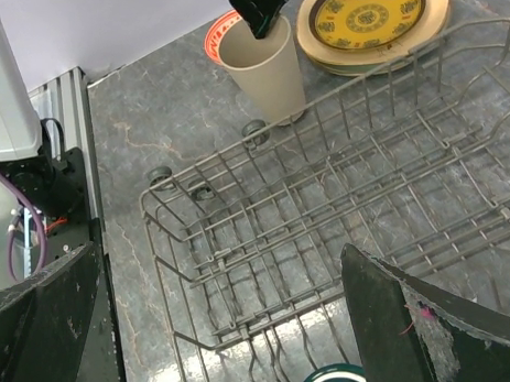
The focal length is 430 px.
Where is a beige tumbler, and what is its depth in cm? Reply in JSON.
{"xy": [262, 65], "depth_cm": 47.4}
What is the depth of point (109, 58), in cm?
83.8
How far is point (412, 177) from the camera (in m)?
0.481
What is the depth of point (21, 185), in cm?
54.4
